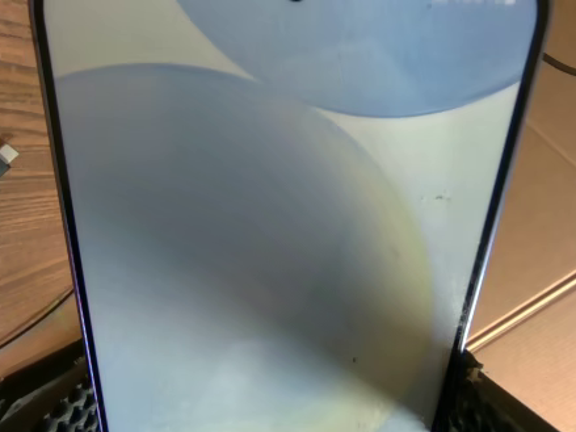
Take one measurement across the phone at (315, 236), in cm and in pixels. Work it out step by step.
Physical size: about 7.0 cm
Endpoints: (67, 236), (491, 236)
Size in pixels = 491 - 67 = 424 px
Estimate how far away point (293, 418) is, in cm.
8.7
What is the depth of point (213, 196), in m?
0.07
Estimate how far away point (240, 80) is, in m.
0.06
